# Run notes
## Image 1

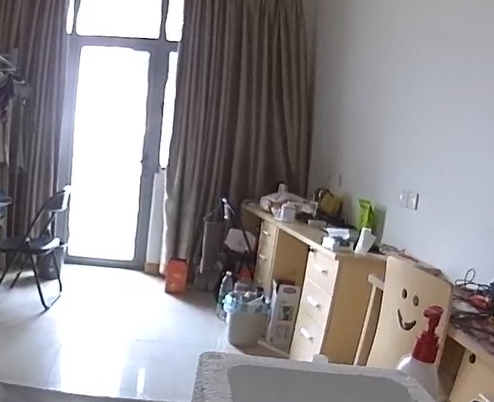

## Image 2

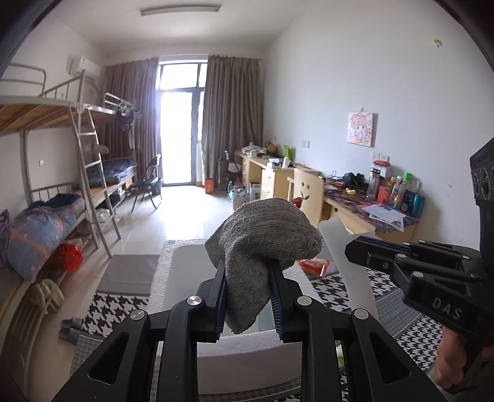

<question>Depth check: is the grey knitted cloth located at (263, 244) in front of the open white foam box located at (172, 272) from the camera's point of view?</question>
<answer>yes</answer>
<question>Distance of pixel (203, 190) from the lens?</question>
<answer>352 cm</answer>
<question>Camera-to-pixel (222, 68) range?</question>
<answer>286 cm</answer>
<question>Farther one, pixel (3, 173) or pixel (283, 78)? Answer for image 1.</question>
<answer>pixel (283, 78)</answer>
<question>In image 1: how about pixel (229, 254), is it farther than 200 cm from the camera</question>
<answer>yes</answer>
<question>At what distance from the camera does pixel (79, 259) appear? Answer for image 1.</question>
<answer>378 cm</answer>
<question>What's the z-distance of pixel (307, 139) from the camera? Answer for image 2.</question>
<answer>211 cm</answer>
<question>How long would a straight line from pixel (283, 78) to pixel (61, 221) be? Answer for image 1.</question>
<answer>227 cm</answer>
